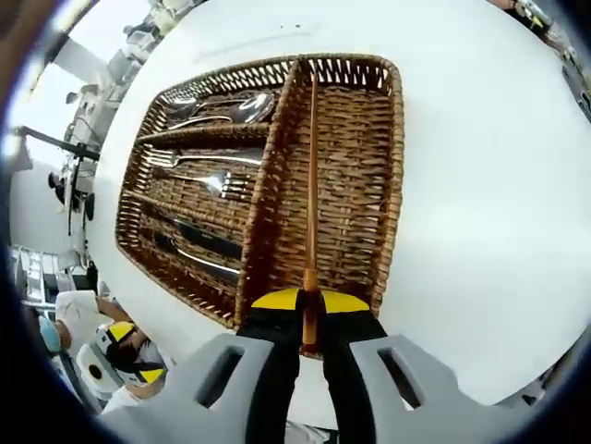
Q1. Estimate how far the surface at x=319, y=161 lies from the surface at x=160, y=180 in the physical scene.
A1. 22.8 cm

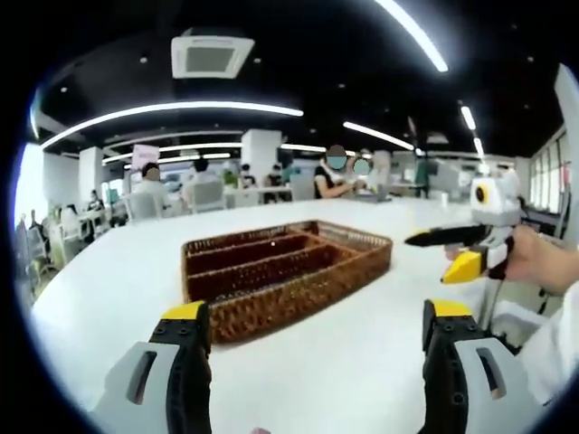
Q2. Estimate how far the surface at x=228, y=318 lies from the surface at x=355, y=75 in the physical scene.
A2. 324.3 cm

